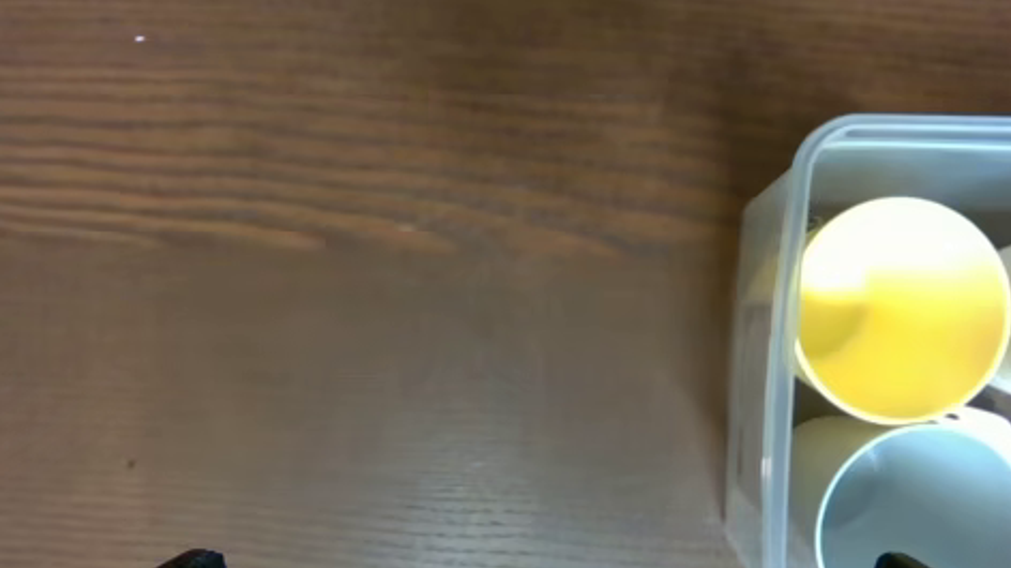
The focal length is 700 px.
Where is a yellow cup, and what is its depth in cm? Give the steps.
Location: (904, 331)
Endpoints: (904, 198), (904, 423)
Apparent span = 423 − 198 = 225 px
Actual span ≈ 7.6 cm
Distance from the camera = focal length × actual span / apparent span = 700 × 7.6 / 225 = 23.6 cm
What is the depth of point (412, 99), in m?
0.316
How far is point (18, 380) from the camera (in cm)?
32.1
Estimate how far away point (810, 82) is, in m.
0.316
